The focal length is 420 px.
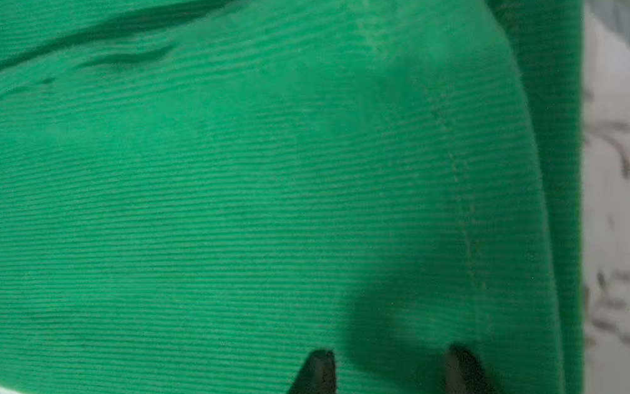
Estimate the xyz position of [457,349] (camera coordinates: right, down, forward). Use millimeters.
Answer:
(32, 31, 92)

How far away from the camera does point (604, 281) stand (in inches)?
3.12

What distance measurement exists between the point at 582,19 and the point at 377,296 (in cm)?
7.2

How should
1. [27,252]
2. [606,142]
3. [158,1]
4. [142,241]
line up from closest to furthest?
1. [606,142]
2. [158,1]
3. [142,241]
4. [27,252]

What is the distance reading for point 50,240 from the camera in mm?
151

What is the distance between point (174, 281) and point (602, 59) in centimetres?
12.1

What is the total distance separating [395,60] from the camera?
8.3 cm

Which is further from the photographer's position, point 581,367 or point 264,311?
point 264,311

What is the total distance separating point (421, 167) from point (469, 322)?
0.03 meters

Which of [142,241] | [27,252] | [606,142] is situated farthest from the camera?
[27,252]

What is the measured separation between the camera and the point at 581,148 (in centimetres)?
7.5

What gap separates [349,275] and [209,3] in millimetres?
70

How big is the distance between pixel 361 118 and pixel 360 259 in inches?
1.25

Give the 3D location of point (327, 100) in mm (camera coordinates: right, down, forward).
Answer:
(4, -21, 95)

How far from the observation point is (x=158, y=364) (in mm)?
144

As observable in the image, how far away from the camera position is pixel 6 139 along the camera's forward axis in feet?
0.48

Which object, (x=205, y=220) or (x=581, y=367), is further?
(x=205, y=220)

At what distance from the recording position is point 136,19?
4.48 inches

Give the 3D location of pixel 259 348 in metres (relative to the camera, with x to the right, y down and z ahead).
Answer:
(-0.013, 0.037, 0.124)

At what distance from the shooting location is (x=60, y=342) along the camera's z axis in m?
0.16

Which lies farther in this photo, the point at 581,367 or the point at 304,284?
the point at 304,284

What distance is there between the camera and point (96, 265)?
14.5 cm

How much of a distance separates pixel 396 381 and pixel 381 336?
0.01 meters
